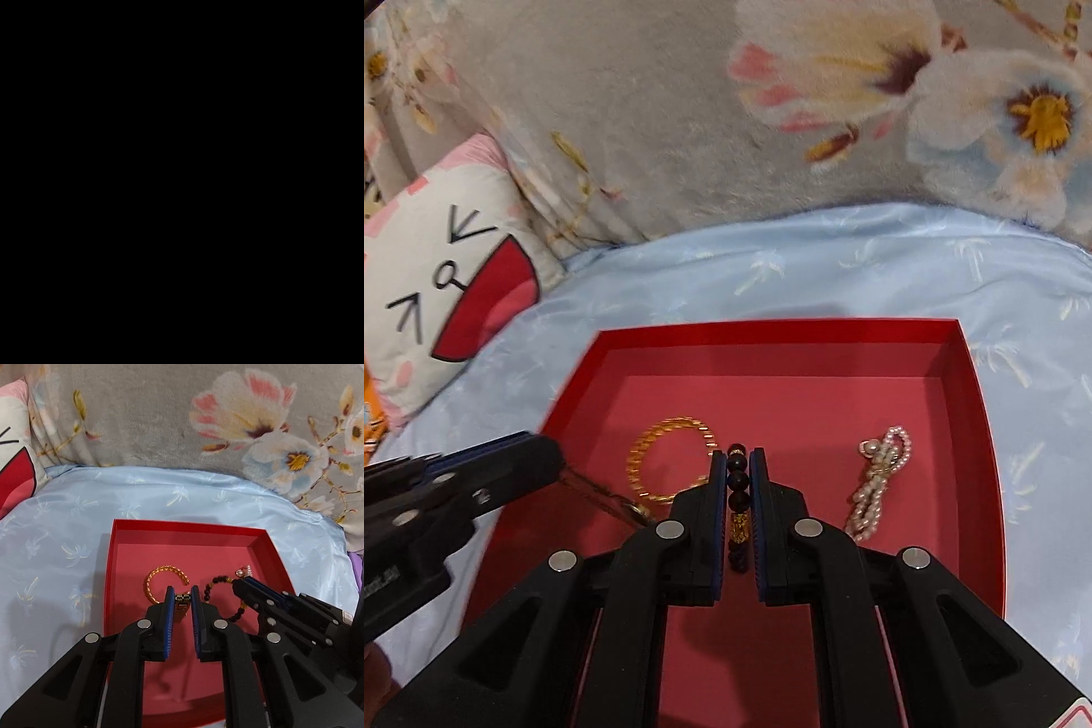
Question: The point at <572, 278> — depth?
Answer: The scene depth at the point at <572, 278> is 41.4cm.

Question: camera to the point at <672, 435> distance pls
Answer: Measured from the camera, the point at <672, 435> is 22.2cm away.

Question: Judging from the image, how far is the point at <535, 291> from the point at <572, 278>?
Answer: Straight-line distance, the point at <535, 291> to the point at <572, 278>: 5.6cm.

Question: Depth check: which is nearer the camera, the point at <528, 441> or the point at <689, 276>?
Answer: Looking at the point at <528, 441> and the point at <689, 276>, what sits nearer the lens is the point at <528, 441>.

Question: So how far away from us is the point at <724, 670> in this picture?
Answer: The camera is separated from the point at <724, 670> by 11.7cm.

